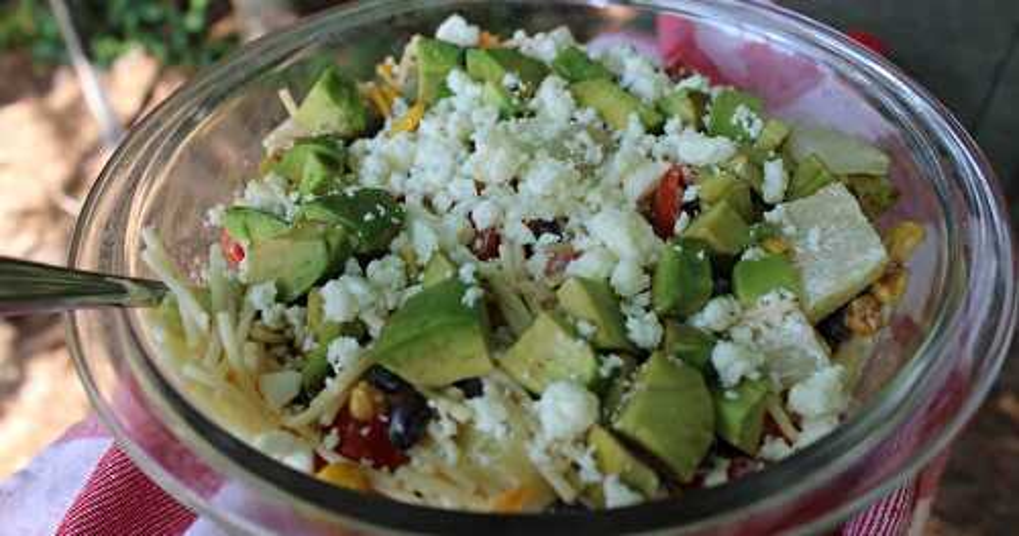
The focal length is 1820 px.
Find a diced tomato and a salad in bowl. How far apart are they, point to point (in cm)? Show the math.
Diced tomato: pixel (367, 441), depth ≈ 43.3 cm
Salad in bowl: pixel (534, 280), depth ≈ 46.2 cm
Gap in the image plane ≈ 5.5 cm
Depth gap = 46.2 - 43.3 = 2.9 cm
Straight-line distance = sqrt(gap in the image plane^2 + depth gap^2) = sqrt(5.5^2 + 2.9^2) = 6.2 cm
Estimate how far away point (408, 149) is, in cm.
50.7
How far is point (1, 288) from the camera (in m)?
0.415
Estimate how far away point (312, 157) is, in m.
0.504
